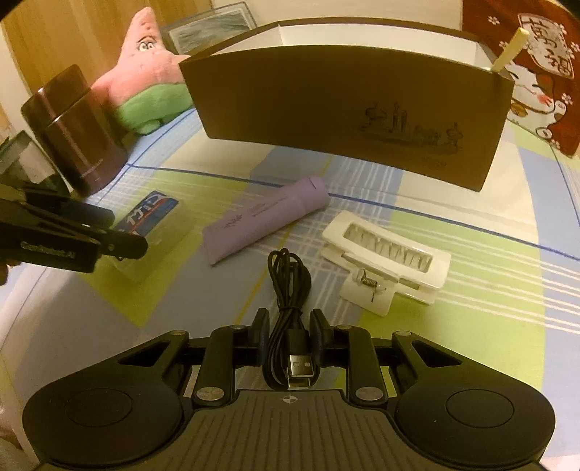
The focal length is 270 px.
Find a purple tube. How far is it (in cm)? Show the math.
Location: (264, 221)
Edge pixels: (203, 247), (324, 184)
Apparent size = √((324 − 203)² + (247 − 184)²) = 136 px
Actual size ≈ 11.5 cm
Distance from the camera = focal length × actual size / apparent size = 270 × 11.5 / 136 = 22.8 cm
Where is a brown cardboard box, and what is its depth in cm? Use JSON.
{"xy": [347, 112], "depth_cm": 21.9}
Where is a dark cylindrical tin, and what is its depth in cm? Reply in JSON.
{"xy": [75, 133], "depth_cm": 26.0}
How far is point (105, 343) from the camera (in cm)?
18.2
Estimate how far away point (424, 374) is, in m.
0.061
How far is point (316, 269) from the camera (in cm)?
19.7
